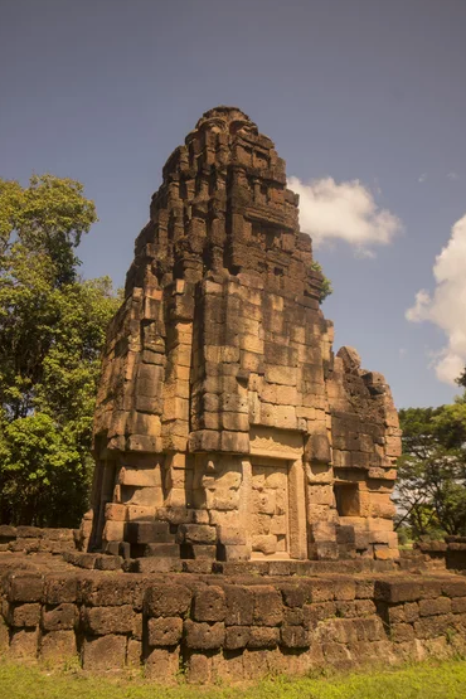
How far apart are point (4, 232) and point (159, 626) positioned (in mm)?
18065

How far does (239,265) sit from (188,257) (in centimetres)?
120

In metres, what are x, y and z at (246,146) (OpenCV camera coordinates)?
(0.36, -5.50, 13.68)

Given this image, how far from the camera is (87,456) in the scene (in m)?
19.2

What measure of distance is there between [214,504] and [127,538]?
65.3 inches

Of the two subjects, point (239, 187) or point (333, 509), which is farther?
point (239, 187)

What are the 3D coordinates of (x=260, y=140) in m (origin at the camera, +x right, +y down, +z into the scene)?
(0.75, -5.80, 14.00)

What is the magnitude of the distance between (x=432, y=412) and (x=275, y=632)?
2903cm

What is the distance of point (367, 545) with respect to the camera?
11.5 metres

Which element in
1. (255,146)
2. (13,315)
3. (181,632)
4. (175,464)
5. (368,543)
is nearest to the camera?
(181,632)

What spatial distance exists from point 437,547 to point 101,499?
12.1 metres

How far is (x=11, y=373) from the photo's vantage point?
18.5 m

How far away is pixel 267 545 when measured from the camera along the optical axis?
971cm

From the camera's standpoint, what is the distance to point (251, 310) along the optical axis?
10746 millimetres

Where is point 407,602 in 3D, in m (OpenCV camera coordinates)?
(2.50, 3.63, 7.21)

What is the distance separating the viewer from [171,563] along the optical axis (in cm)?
802

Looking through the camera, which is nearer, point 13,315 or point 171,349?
point 171,349

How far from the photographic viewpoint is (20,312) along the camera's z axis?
1927cm

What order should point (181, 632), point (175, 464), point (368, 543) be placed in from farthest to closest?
1. point (368, 543)
2. point (175, 464)
3. point (181, 632)

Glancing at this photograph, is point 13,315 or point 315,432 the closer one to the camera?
point 315,432

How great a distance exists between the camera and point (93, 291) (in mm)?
20964

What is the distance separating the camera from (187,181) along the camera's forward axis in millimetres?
13418

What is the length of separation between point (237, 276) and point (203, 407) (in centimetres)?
310
